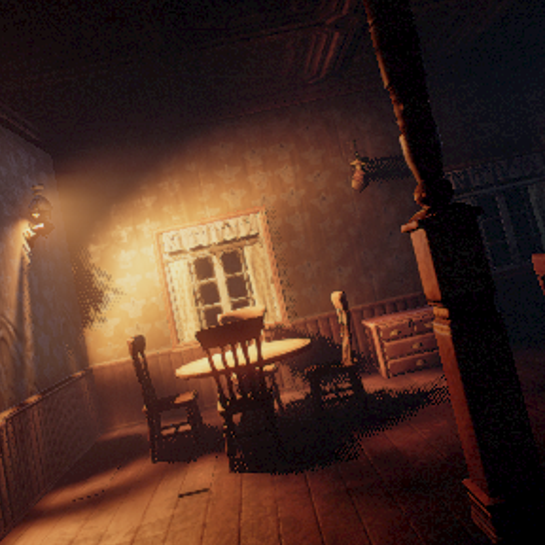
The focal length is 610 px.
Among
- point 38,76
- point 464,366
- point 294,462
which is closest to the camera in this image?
point 464,366

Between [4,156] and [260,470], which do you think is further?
[4,156]

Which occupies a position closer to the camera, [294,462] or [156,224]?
[294,462]

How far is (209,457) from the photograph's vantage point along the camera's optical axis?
5819mm

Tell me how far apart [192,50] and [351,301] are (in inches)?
156

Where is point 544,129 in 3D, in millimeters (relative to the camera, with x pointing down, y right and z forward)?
(-2024, 3803, 8363)

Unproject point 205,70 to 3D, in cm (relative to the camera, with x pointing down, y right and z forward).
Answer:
(-231, -77, 671)

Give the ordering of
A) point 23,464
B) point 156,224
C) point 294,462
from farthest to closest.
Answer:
point 156,224
point 23,464
point 294,462

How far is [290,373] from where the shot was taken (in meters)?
8.18

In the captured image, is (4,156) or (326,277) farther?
(326,277)

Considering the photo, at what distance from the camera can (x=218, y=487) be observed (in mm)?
4942

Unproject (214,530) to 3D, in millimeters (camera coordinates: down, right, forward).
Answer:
(1646, -377, 4108)

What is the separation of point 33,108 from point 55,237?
5.57ft

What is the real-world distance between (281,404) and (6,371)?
2.86 metres

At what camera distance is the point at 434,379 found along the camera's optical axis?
22.8 ft

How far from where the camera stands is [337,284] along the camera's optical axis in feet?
27.1

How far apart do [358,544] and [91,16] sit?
434cm

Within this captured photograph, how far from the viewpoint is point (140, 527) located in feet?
14.6

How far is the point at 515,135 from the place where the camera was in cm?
834

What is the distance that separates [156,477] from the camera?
219 inches

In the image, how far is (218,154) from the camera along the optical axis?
26.9ft

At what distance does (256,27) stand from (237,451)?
4086mm

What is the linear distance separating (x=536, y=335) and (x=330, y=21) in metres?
4.92
